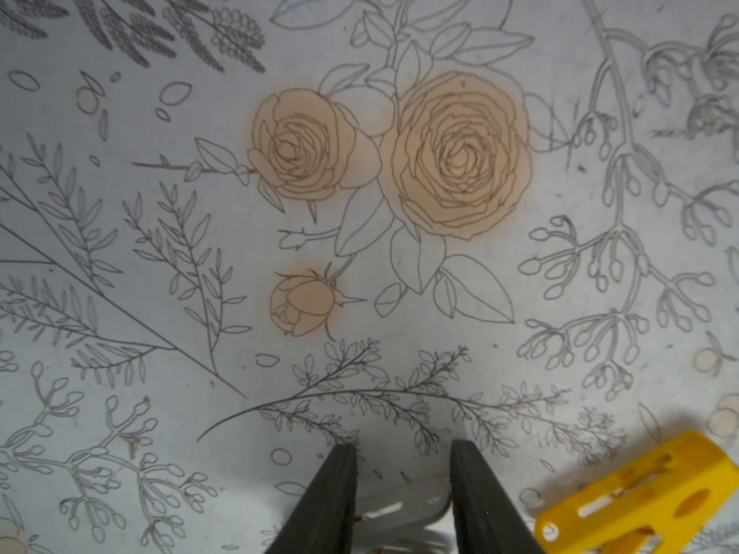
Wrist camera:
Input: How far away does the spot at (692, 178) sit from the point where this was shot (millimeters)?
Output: 73 mm
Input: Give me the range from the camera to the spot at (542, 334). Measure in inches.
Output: 3.3 in
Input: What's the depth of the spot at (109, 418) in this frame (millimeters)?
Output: 105 mm
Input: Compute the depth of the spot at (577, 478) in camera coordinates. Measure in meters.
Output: 0.089 m
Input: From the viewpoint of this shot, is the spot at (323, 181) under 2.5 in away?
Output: no
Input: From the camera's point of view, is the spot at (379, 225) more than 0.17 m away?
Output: no
